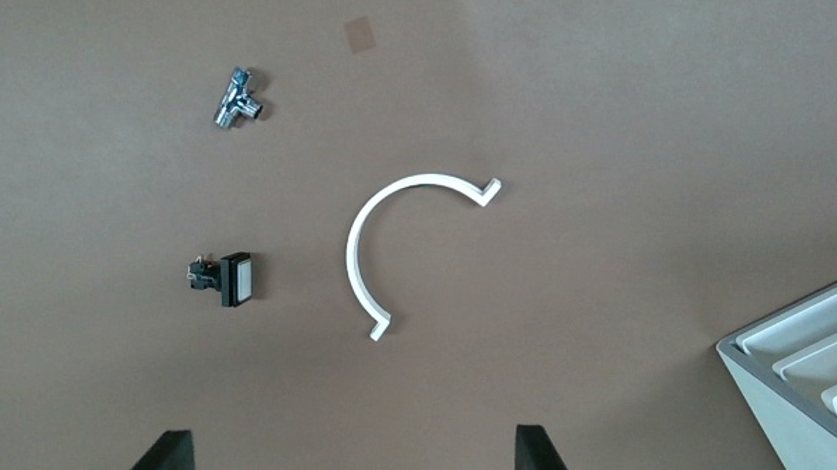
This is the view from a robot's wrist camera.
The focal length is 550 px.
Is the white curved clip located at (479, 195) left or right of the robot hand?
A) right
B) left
A
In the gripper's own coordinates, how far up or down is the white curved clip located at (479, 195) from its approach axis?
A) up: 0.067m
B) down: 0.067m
A
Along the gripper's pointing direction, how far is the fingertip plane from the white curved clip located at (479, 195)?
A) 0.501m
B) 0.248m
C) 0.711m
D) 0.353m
D
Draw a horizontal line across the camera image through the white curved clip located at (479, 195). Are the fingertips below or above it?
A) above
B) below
B
